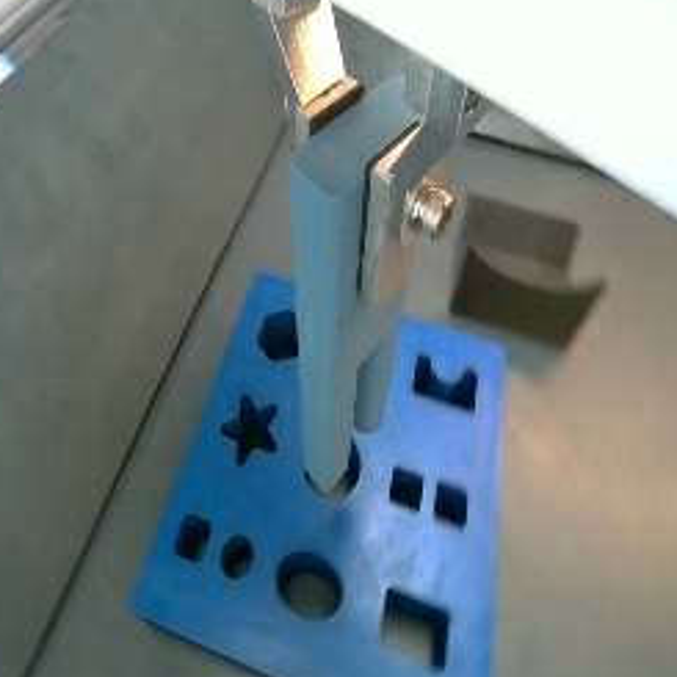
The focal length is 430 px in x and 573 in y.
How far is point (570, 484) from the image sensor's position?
1.230ft

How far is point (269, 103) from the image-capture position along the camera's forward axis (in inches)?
21.94

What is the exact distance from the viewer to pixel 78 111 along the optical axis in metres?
0.37

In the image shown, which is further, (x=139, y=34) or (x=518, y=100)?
(x=139, y=34)

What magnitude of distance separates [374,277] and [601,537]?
1.084 feet

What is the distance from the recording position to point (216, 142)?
19.02 inches

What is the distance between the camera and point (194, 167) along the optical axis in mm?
457

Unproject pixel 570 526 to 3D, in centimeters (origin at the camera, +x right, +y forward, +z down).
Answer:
(19.1, 35.9, 11.6)

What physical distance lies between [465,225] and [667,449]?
246mm

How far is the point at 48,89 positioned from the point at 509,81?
1.357 feet

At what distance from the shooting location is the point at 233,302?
45.0cm

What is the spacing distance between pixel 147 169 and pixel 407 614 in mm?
376

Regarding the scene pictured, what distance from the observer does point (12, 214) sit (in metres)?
0.32

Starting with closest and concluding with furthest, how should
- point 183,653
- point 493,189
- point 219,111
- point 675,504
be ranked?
point 183,653
point 675,504
point 219,111
point 493,189

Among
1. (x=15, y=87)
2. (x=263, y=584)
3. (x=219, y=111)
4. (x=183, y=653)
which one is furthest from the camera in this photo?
(x=219, y=111)

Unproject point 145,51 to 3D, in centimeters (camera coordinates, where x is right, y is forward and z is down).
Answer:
(-19.6, 42.8, -21.8)

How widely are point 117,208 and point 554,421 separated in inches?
16.76

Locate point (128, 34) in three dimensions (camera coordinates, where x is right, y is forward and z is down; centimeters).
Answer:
(-20.7, 41.6, -22.5)

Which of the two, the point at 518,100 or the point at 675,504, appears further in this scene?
the point at 675,504

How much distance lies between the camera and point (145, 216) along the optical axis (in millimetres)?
407

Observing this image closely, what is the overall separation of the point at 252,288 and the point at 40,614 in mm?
248

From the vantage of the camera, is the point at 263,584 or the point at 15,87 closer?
the point at 263,584

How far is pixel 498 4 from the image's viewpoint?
71 mm
